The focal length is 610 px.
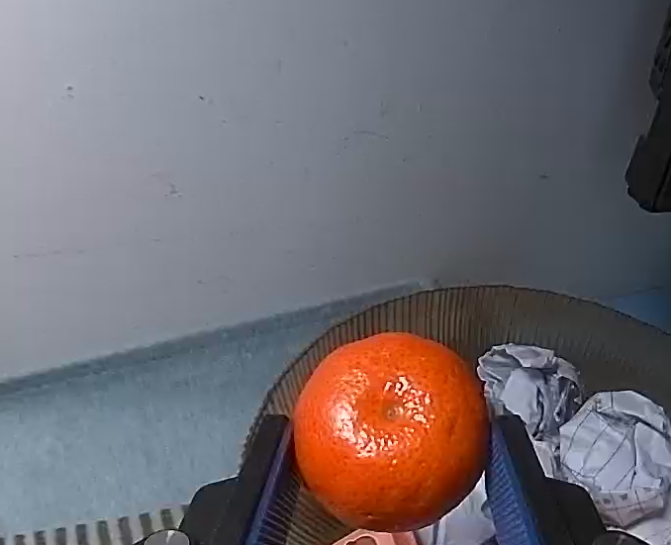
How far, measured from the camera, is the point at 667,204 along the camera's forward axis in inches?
9.49

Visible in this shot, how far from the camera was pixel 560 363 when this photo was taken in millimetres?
291

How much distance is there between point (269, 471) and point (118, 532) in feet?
0.624

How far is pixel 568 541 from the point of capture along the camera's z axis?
0.080m

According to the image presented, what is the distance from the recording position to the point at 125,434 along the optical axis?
29.4cm

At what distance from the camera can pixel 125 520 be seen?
0.255 meters

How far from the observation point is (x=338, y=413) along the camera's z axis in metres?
0.108

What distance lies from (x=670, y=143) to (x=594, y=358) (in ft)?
0.439

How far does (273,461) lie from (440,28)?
0.229 m

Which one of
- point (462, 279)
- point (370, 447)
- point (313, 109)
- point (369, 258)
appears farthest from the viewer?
point (462, 279)

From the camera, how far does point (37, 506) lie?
0.251 metres

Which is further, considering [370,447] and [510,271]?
[510,271]

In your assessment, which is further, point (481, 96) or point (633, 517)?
point (481, 96)

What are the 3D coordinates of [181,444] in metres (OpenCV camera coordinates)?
(-0.080, 0.087, 0.297)

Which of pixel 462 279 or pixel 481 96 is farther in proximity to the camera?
pixel 462 279

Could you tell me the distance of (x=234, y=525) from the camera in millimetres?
88

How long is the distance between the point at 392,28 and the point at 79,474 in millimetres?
259

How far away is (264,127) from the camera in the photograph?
26.7 centimetres

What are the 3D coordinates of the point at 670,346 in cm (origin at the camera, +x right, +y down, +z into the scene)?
(18.5, 4.1, 30.0)

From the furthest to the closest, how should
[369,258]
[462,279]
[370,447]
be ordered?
[462,279] > [369,258] > [370,447]

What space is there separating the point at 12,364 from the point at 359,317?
0.598 feet

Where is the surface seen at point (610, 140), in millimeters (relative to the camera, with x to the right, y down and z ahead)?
(175, -85, 356)

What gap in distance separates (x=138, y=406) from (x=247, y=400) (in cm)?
6.0
